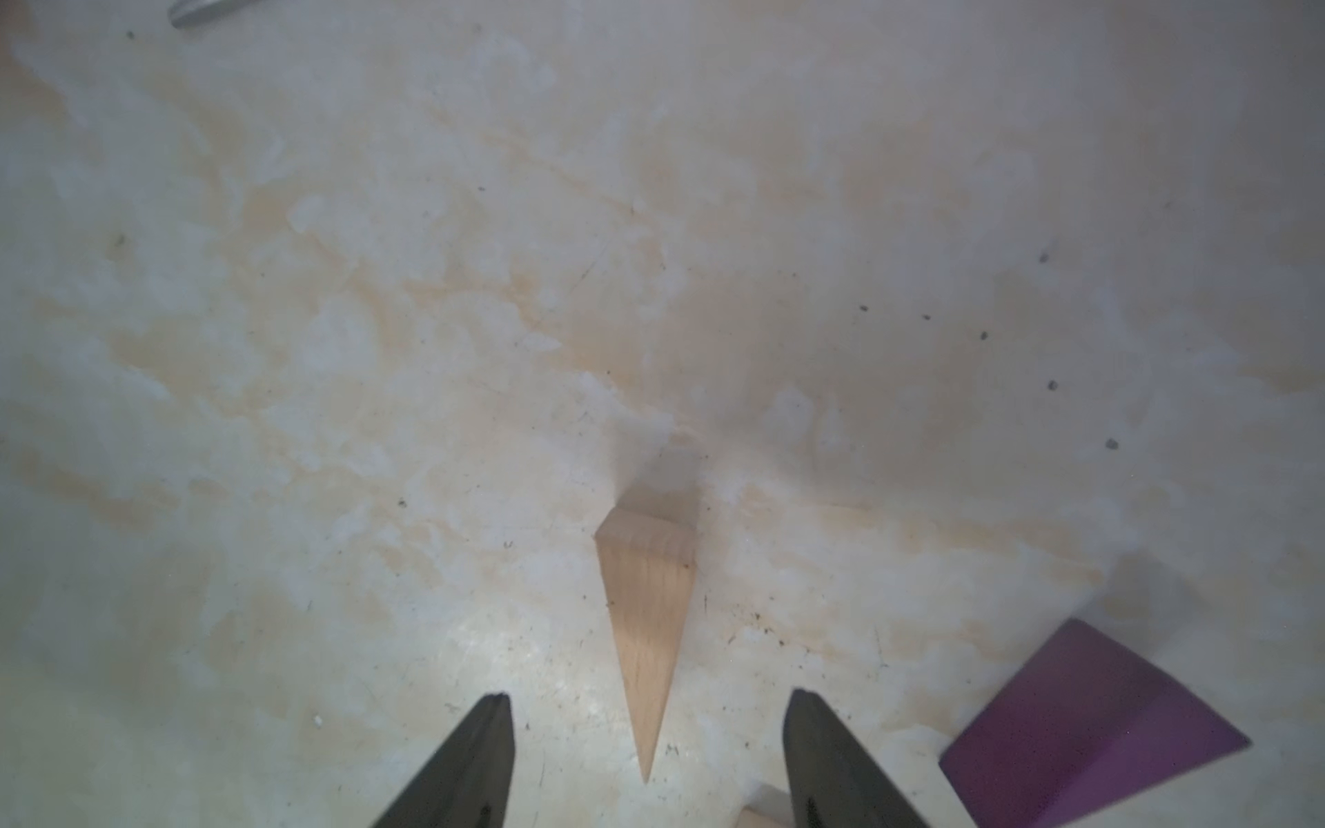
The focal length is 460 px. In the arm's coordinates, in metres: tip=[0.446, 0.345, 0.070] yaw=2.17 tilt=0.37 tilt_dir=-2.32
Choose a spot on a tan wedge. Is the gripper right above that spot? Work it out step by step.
Tan wedge: pixel (644, 610)
Spot straight below the gripper: (666, 620)
Offset right in the picture ≈ -0.006 m
Offset up in the picture ≈ 0.002 m
Picture right, in the arm's axes = (cos(yaw), sin(yaw)) = (cos(2.17), sin(2.17)) = (-0.564, 0.826)
Picture up, in the arm's axes = (-sin(yaw), cos(yaw)) = (-0.826, -0.564)
Move = offset right * picture right + offset up * picture up = -0.006 * (-0.564, 0.826) + 0.002 * (-0.826, -0.564) = (0.002, -0.006) m
Target = tip + move = (0.446, 0.345) + (0.002, -0.006) = (0.448, 0.339) m
Length of the move = sqrt(0.002^2 + (-0.006)^2) = 0.006 m
Lined up (within 0.02 m)? 0.006 < 0.02, so yes
